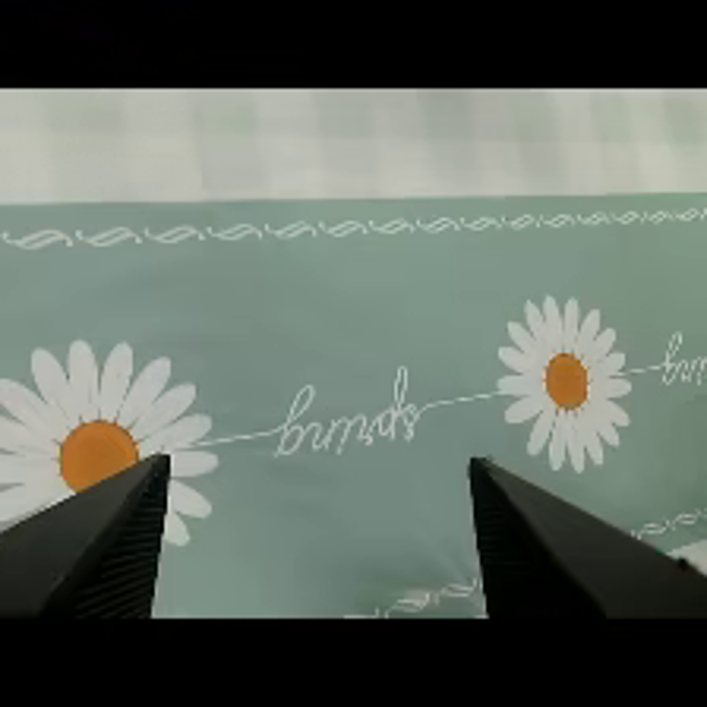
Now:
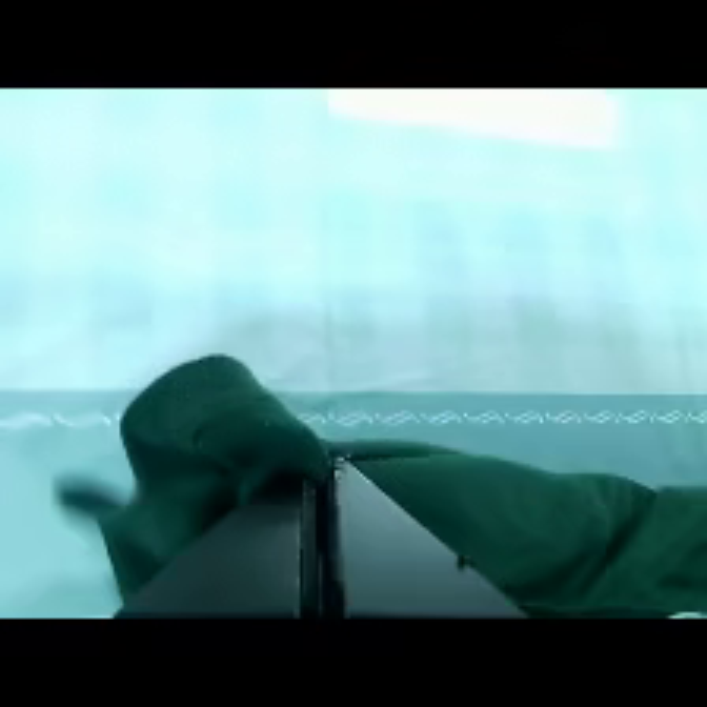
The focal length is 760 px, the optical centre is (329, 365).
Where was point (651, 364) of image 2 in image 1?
[572, 150]
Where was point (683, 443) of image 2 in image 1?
[607, 238]
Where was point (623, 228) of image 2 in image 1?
out of view
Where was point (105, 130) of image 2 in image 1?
out of view
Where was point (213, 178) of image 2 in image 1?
out of view
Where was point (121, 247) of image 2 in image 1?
out of view
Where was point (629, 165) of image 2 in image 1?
out of view
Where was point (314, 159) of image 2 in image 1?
out of view
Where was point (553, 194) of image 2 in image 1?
out of view
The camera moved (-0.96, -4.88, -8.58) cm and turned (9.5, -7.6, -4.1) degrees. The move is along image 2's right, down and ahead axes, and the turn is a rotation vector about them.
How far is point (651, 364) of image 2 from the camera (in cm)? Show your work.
Match in image 1: (572, 150)
Lens distortion: small
Corrected for the turn = (572, 150) rotated by (-9.5, 7.6, 4.1) degrees = (690, 295)
Shift in y = 295 - 364 = -69 px
Pixels from centre = 295 - 365 = -70 px
Depth = (focal length × move down - pixels from centre × move ahead) / shift = (760 × (-4.88) - (-70) × (-8.58)) / (-69) = (-3708.8 - 600.6) / (-69) = -4309.4 / (-69) = 62.5 cm
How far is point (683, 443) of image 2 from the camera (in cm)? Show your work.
Match in image 1: (607, 238)
Lens distortion: small
Corrected for the turn = (607, 238) rotated by (-9.5, 7.6, 4.1) degrees = (728, 386)
Shift in y = 386 - 443 = -57 px
Pixels from centre = 386 - 365 = 21 px
Depth = (focal length × move down - pixels from centre × move ahead) / shift = (760 × (-4.88) - 21 × (-8.58)) / (-57) = (-3708.8 - (-180.18)) / (-57) = -3528.62 / (-57) = 61.9 cm
